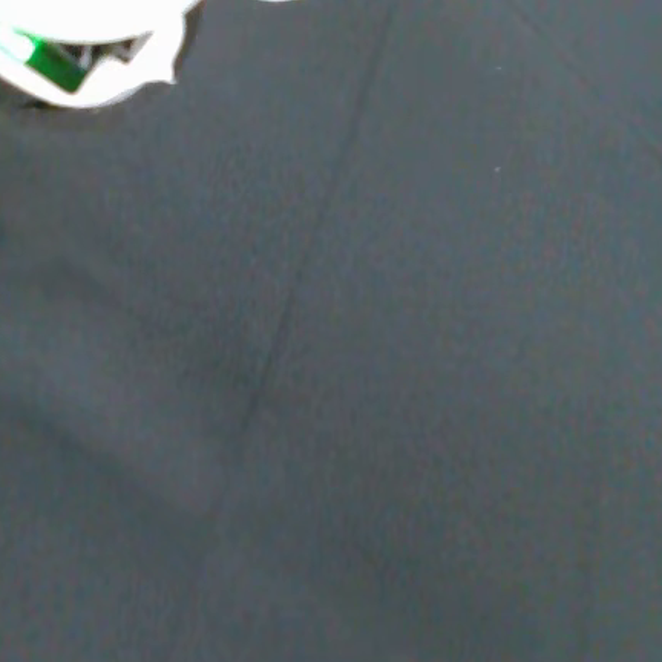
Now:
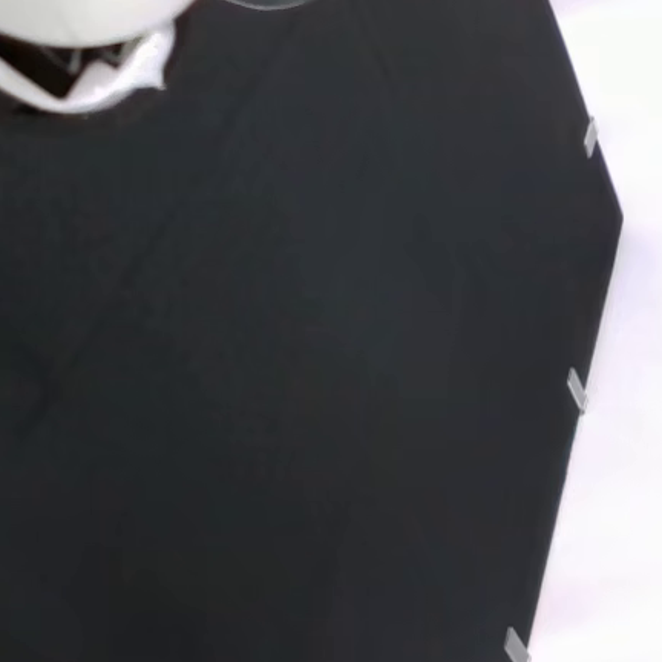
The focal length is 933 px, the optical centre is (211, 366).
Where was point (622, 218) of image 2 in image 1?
out of view
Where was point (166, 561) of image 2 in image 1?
[415, 541]
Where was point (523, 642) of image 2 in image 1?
out of view
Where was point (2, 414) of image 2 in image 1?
[215, 432]
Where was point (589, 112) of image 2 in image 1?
out of view
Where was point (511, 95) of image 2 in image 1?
out of view
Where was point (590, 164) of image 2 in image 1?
out of view
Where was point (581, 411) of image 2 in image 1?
out of view
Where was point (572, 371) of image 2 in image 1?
out of view
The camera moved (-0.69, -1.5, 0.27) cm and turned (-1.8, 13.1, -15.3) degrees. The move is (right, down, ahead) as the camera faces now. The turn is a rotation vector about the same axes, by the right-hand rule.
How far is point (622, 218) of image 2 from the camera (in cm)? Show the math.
Same point in image 1: out of view, so can't triangulate
Estimated depth ≈ 101.1 cm
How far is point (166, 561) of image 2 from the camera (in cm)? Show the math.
Same point in image 1: (415, 541)
Lens distortion: small
Corrected for the turn = (415, 541) rotated by (1.8, -13.1, 15.3) degrees = (152, 527)
Disparity in y = 527 - 561 = -34 px
Pixels from centre = 527 - 366 = 161 px
Depth = (focal length * move down - pixels from centre * move ahead) / disparity = (933 * (-1.5) - 161 * 0.27) / (-34) = (-1399.5 - 43.47) / (-34) = -1442.97 / (-34) = 42.4 cm
